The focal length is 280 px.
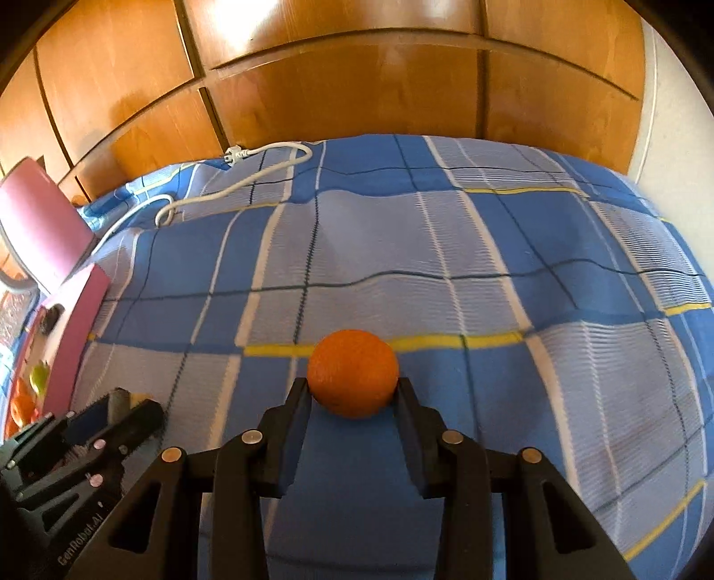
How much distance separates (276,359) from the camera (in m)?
0.150

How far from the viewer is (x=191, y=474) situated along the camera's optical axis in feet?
0.202

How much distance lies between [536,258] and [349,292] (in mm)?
140

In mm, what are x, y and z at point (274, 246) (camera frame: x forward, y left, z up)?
(208, 61, 51)

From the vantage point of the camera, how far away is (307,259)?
195 millimetres

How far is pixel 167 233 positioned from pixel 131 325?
0.105m

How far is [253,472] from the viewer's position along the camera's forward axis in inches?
2.58

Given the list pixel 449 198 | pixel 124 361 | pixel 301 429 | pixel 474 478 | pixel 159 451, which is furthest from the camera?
pixel 449 198

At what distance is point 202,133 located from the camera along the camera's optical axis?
315 millimetres

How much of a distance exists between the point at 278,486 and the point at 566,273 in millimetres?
211

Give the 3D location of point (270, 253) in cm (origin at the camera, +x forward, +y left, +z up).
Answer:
(20.5, 6.3, 4.5)

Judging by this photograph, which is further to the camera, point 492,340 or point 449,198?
point 449,198

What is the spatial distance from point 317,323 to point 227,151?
0.350 meters

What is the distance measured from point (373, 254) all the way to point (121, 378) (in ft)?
0.706

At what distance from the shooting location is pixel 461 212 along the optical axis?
20.5cm

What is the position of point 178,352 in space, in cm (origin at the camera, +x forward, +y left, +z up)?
(16.1, 11.9, -2.9)

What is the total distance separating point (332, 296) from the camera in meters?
0.171

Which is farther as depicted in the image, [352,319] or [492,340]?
[352,319]

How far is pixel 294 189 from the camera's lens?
0.255 meters

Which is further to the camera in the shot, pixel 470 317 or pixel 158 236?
pixel 158 236

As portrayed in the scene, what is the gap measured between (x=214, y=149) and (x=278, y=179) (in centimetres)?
18.7

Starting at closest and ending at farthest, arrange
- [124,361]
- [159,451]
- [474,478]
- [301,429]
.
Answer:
[474,478], [301,429], [159,451], [124,361]

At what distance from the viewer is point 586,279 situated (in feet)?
0.480
